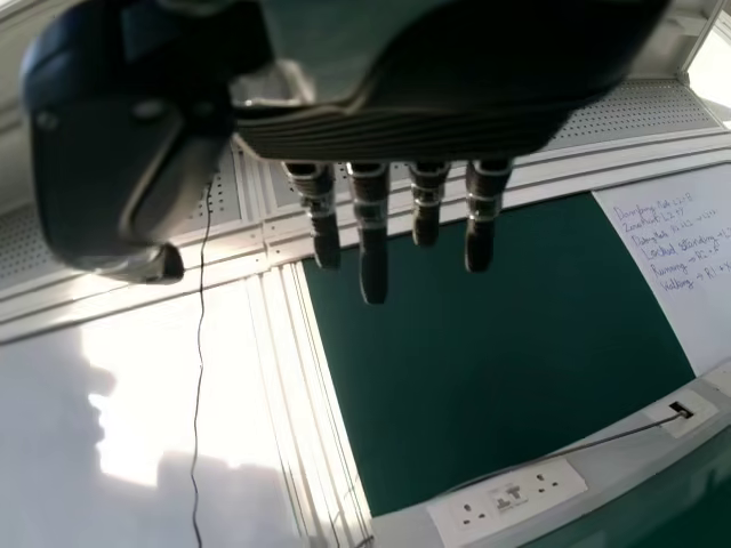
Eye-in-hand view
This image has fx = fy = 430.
The scene depth at point column 67, row 517 is 0.556 m.
A string stretched from point column 143, row 470 to point column 302, row 442 would measure 0.285 m.
From the look of it, point column 479, row 510 is 0.543 m from the camera.
The distance from the camera to point column 302, row 442 is 0.657 m.
